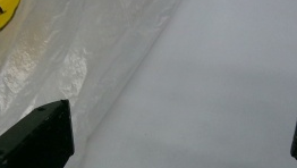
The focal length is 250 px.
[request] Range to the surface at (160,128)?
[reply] 5.6 inches.
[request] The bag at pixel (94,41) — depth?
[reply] 8.1 inches.
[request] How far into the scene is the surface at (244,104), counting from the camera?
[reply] 5.7 inches.
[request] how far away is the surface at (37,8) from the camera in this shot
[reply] 9.6 inches.
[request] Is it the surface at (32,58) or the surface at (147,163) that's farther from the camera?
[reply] The surface at (32,58).
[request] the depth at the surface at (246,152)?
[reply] 4.9 inches.
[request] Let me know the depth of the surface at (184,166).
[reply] 5.0 inches.
